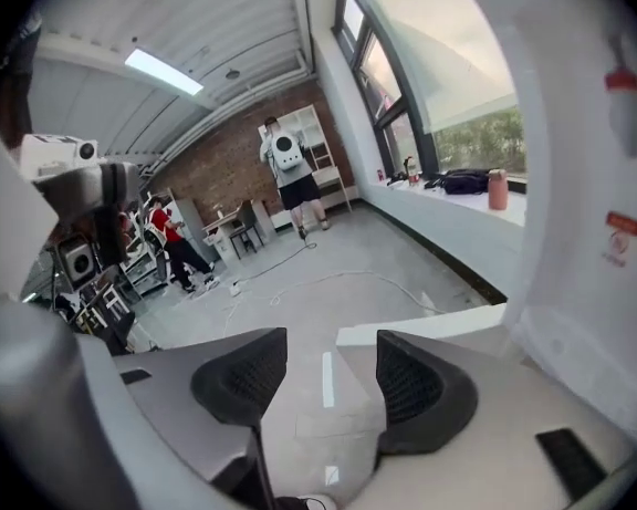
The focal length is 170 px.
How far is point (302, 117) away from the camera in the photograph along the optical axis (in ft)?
7.853

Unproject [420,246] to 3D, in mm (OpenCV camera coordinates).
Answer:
(734, -62, 1085)

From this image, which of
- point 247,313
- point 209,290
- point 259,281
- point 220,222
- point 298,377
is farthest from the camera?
point 220,222

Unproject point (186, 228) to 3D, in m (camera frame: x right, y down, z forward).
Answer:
(-2.755, -0.534, 3.009)

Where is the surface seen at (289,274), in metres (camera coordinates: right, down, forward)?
(-0.268, 0.182, 1.524)

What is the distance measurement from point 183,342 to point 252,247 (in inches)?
80.87

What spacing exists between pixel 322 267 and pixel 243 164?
115.17 inches

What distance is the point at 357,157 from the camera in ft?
6.910

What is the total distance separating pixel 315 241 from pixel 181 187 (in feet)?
12.089

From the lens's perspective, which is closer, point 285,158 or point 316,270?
point 316,270

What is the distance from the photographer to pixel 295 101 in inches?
94.68

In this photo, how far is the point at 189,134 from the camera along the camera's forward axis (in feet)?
7.969

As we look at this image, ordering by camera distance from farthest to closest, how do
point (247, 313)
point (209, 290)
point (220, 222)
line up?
point (220, 222) → point (209, 290) → point (247, 313)

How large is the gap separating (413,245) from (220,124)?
13.169 feet

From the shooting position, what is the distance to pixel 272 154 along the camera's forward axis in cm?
182.8

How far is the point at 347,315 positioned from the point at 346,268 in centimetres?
46.7

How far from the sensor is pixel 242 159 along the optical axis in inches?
116.62

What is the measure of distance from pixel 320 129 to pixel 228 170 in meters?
2.024

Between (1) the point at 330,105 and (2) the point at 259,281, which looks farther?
(1) the point at 330,105

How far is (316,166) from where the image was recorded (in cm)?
273.6

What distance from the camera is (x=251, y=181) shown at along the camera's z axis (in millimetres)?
3154

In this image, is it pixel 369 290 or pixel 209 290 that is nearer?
pixel 369 290

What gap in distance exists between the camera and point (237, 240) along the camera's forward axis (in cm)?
315.3
